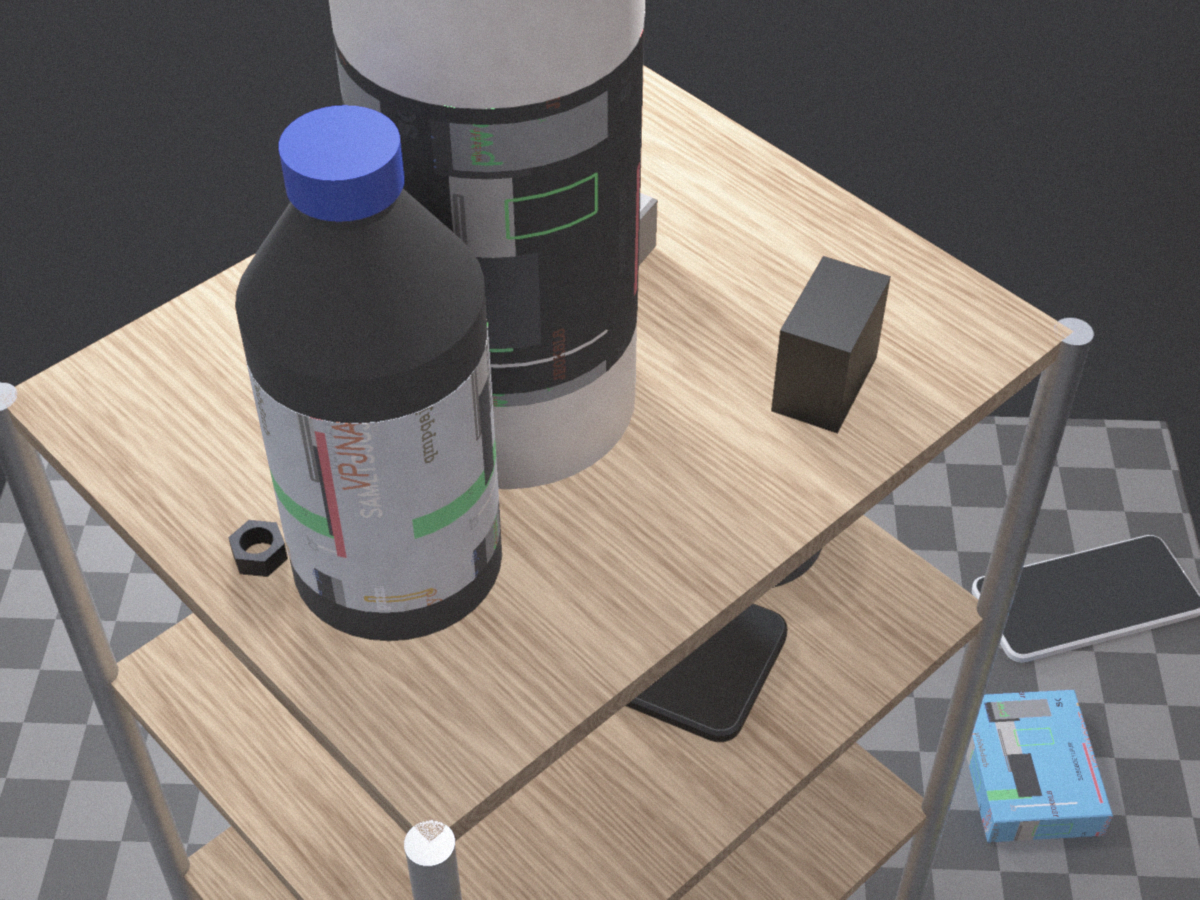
distance from camera to the phone @ (x=1095, y=598) = 46.0 inches
distance from camera to the box @ (x=1036, y=769) = 41.6 inches
distance from camera to the surface at (x=924, y=863) = 35.2 inches
